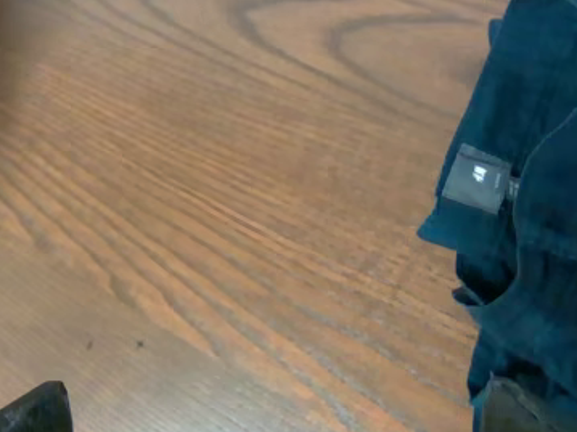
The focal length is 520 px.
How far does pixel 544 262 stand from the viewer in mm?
238

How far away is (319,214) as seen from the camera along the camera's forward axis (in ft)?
1.14

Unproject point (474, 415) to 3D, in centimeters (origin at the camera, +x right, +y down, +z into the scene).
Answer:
(9.7, 10.4, 26.9)

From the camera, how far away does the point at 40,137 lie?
439 millimetres

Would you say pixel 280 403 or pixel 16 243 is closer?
pixel 280 403

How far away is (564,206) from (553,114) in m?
0.06

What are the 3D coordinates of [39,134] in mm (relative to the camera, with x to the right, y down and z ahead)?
(-214, -70, 441)

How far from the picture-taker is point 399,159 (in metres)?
0.35

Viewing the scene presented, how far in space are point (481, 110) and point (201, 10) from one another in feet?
0.86

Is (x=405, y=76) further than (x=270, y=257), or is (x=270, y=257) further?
(x=405, y=76)

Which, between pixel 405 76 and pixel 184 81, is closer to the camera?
pixel 405 76

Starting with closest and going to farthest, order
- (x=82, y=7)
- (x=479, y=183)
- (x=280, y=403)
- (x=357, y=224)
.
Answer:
(x=479, y=183) < (x=280, y=403) < (x=357, y=224) < (x=82, y=7)

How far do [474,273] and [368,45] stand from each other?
20.2cm

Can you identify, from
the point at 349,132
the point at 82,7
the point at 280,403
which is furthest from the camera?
the point at 82,7

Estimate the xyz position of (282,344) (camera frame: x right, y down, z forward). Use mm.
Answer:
(-4, 79, 320)

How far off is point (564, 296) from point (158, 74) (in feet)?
1.12

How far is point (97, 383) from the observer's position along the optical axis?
33.9cm

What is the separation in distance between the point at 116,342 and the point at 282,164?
16.7 cm

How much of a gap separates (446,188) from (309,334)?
11.9cm

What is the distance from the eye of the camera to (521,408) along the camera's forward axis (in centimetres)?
8.1

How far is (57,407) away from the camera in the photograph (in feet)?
0.29

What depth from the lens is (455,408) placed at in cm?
28.3

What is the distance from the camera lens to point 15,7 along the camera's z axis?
1.701 feet
